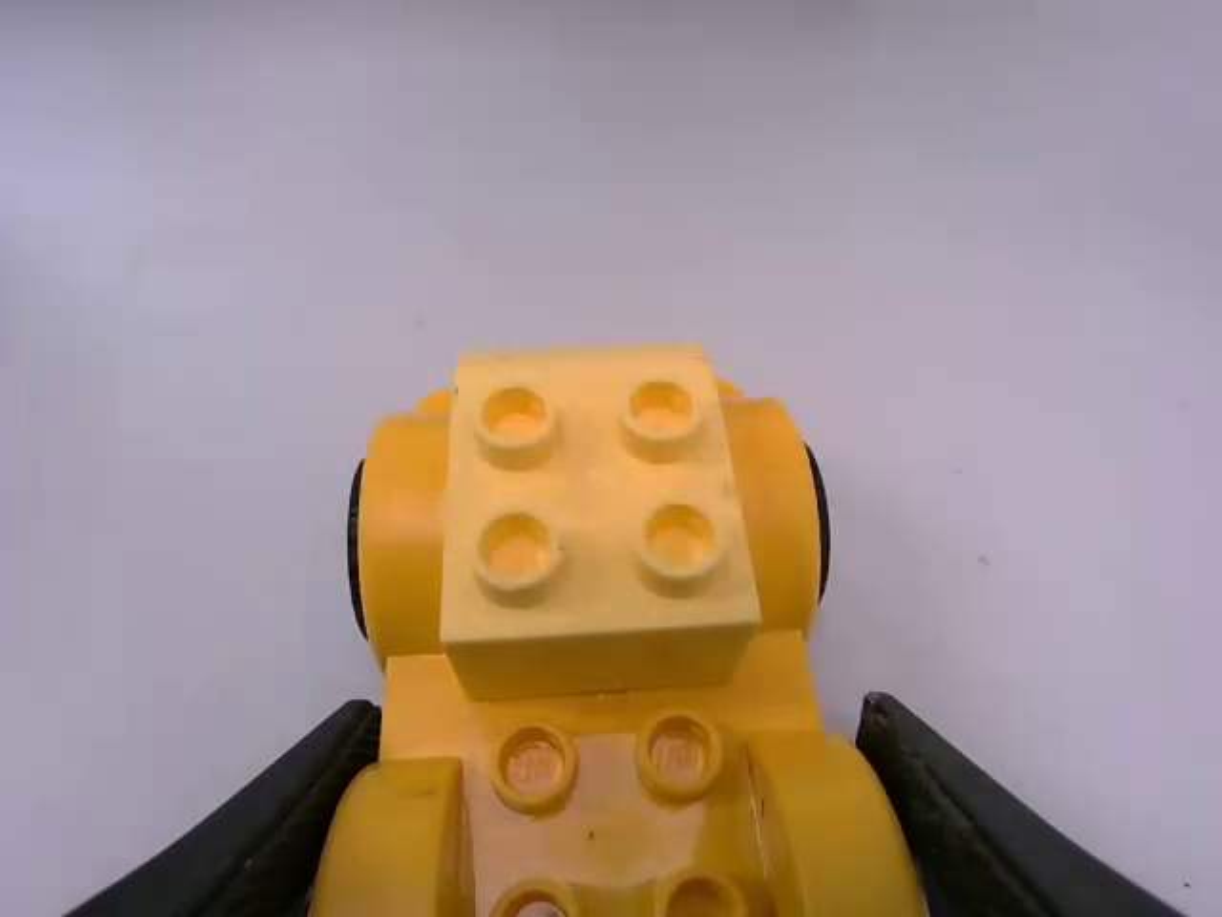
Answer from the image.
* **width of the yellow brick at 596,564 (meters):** 0.031
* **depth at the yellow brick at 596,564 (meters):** 0.076
